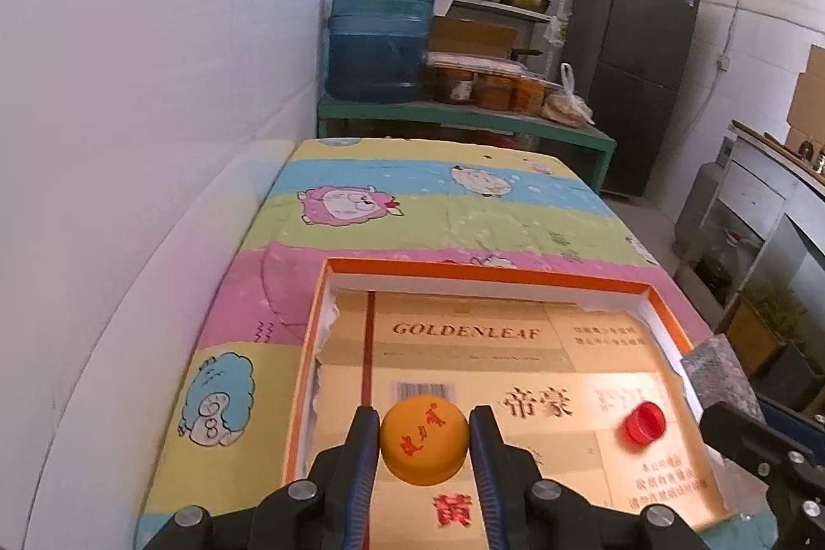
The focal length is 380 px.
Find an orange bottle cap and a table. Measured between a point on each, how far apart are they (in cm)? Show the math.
Orange bottle cap: at (423, 439), depth ≈ 11.3 cm
Table: at (405, 201), depth ≈ 44.5 cm
Difference in the image plane ≈ 18.0 cm
Depth difference = 44.5 − 11.3 = 33.2 cm
Total distance = √(difference in the image plane² + depth difference²) = √(18.0² + 33.2²) = 37.8 cm
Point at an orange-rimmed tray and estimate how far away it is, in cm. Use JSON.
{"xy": [485, 277], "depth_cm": 30.9}
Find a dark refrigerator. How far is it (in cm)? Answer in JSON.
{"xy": [635, 70], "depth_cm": 145.9}
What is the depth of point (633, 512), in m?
0.19
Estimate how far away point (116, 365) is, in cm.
15.8
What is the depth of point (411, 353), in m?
0.26
